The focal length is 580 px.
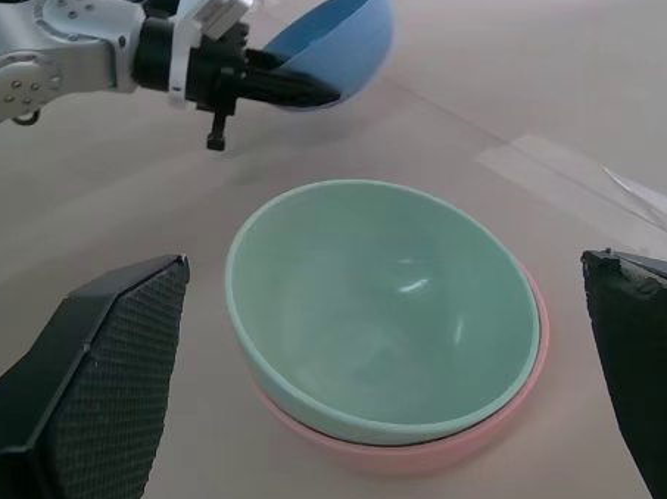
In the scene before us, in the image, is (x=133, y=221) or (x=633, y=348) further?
(x=133, y=221)

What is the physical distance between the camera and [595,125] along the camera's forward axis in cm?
44.5

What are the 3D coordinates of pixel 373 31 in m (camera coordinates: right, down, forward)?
(0.029, -0.156, 0.406)

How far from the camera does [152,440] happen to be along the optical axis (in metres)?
0.085

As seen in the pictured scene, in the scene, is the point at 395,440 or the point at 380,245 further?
the point at 380,245

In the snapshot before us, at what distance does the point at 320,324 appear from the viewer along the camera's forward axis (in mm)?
284

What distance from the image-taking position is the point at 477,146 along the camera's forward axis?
441 mm

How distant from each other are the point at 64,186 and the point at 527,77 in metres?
0.404

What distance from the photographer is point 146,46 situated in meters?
0.355

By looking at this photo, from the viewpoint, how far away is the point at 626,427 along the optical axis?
0.289ft

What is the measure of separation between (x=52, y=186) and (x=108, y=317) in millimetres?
432

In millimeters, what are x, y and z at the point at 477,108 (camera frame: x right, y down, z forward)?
(121, -119, 482)

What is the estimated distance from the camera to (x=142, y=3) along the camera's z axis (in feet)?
1.221

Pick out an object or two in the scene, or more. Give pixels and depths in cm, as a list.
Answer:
- salmon-pink bowl (516, 401): 22.7 cm
- round mint-green bowl (377, 298): 29.3 cm

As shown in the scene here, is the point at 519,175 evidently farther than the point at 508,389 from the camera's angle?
Yes

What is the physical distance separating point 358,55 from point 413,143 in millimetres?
86

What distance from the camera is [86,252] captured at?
394 millimetres
